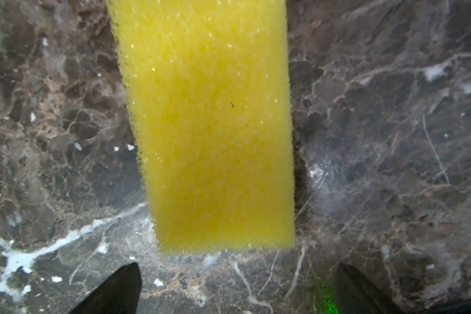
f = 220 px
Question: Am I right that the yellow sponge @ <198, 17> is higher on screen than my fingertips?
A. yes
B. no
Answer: A. yes

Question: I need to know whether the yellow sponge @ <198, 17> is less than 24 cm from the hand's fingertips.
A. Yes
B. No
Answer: A. Yes

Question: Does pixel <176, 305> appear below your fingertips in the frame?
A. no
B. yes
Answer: B. yes

